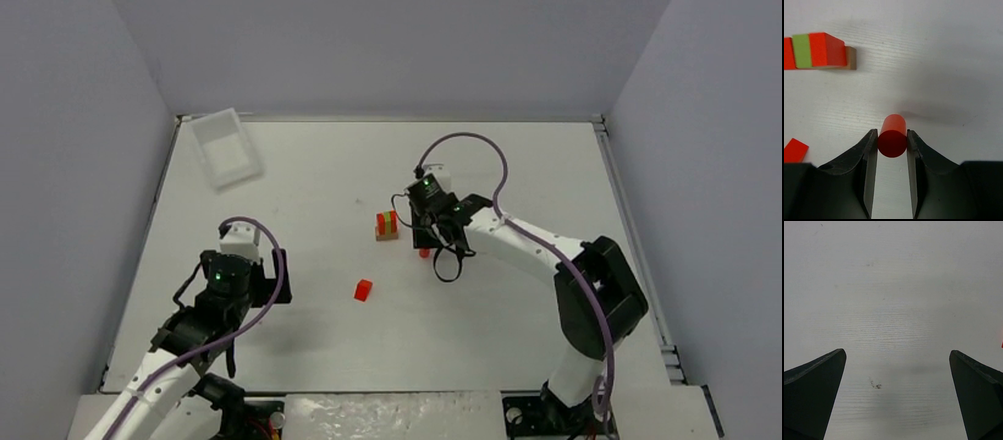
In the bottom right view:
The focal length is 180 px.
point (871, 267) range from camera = 28.2 centimeters
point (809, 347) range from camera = 26.6 centimeters
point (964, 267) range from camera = 28.1 centimeters
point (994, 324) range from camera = 26.9 centimeters
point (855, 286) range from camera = 27.8 centimeters
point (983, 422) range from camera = 8.5 centimeters
